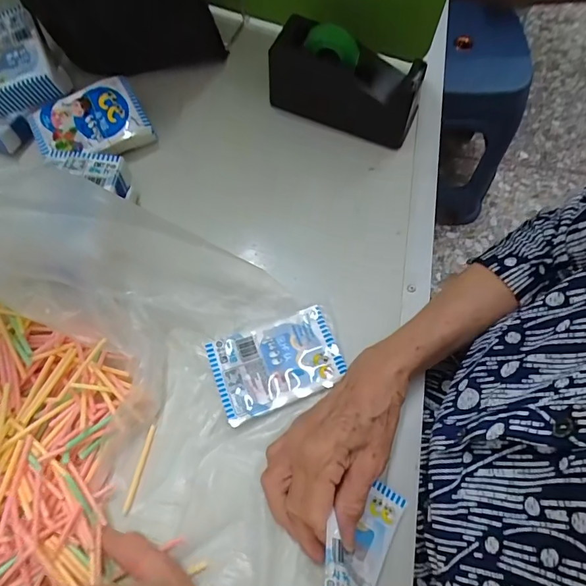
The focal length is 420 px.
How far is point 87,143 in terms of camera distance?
16.23 inches

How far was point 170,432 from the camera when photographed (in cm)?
33.5

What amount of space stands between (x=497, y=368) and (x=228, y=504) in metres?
0.223

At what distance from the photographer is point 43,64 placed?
422 millimetres

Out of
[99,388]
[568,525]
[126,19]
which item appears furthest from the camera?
[126,19]

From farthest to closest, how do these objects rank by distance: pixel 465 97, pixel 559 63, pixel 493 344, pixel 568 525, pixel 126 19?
pixel 559 63 → pixel 465 97 → pixel 126 19 → pixel 493 344 → pixel 568 525

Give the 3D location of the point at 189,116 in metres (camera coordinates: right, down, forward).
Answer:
(-0.124, -0.210, 0.501)

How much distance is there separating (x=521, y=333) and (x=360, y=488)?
151 mm

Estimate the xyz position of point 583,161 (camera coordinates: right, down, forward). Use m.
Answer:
(0.846, -0.383, 1.226)

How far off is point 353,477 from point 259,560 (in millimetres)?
103

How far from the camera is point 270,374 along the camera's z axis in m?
0.356

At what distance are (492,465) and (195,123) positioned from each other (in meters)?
0.461

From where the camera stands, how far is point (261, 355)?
1.185 feet

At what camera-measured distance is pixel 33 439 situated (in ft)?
1.034

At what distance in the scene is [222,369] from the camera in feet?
1.152

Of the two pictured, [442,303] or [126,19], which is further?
[126,19]

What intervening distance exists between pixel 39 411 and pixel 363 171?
1.250 feet

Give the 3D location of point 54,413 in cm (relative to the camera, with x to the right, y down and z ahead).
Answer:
(-18.5, 9.3, 32.6)

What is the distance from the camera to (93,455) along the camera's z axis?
323 millimetres

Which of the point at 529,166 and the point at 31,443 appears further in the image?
the point at 529,166

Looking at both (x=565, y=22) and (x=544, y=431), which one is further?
(x=565, y=22)

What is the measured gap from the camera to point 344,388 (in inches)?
12.20

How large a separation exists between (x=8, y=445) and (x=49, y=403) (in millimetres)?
37
